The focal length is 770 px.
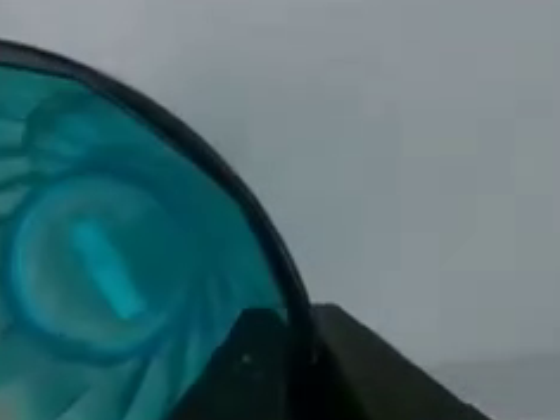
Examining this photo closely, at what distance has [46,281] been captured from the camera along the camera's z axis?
4.86 inches

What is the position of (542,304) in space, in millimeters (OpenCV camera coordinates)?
(77, 28, 234)

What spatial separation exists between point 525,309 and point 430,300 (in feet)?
0.091

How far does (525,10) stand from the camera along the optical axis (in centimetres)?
21.4

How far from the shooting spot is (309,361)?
88mm

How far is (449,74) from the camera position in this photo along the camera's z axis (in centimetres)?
22.0

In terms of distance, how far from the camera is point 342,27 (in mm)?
220

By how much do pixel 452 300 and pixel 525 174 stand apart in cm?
4.3

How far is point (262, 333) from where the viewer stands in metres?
0.093

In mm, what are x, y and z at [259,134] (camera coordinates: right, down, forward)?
(-7, -23, 230)

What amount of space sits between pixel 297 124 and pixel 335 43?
0.084 ft

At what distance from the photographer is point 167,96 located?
0.230 meters

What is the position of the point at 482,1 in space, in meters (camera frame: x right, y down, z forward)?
(0.055, -0.057, 0.215)

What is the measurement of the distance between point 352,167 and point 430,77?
0.034 m

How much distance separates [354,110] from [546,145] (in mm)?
55

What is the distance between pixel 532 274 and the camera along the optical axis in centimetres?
23.2

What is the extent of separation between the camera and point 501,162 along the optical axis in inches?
8.86

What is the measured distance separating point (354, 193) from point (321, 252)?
0.021 m
